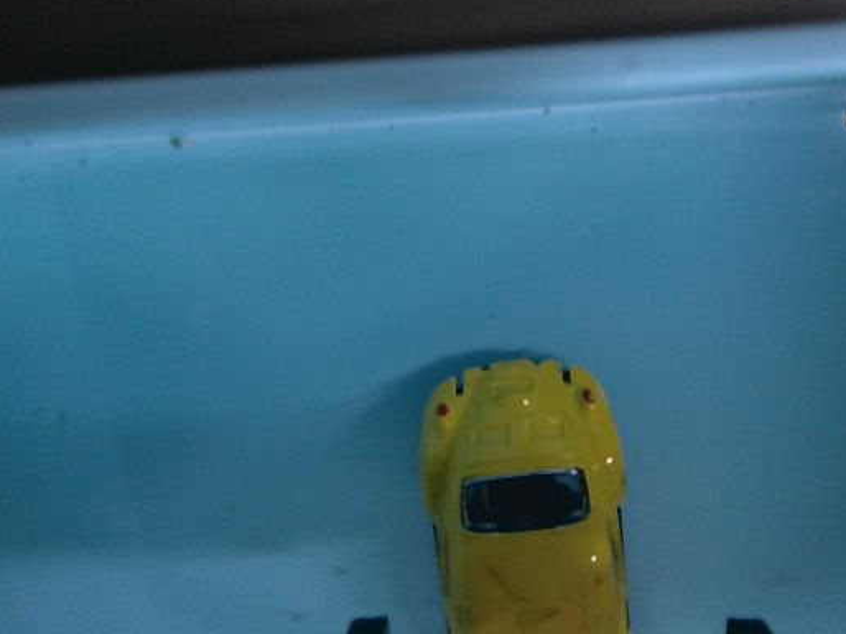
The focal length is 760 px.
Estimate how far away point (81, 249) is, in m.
0.181
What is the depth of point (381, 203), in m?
0.179
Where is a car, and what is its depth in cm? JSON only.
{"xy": [520, 445], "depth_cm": 16.3}
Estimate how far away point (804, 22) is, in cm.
17.2
